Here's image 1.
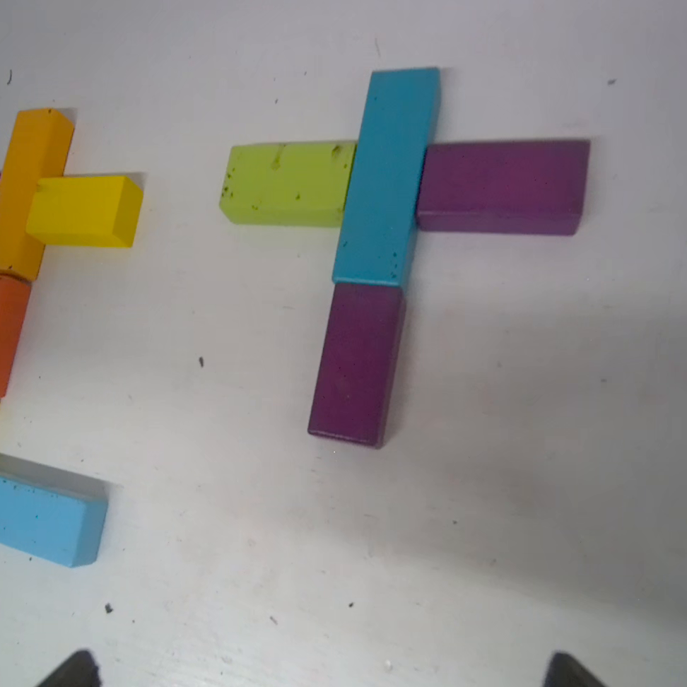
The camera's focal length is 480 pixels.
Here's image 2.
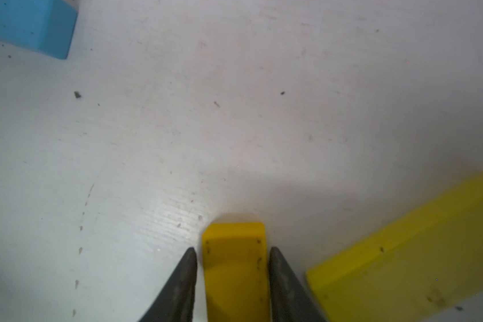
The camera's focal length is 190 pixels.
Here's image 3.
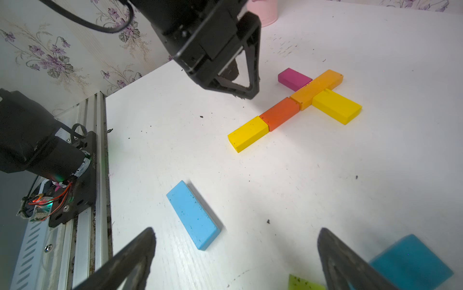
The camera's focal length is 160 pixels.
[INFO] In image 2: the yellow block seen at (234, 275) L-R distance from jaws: Right: 0.2 cm
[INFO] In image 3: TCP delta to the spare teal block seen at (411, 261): Right: 14.7 cm; down: 5.3 cm; forward: 1.8 cm
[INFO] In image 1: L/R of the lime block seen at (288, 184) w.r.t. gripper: Left
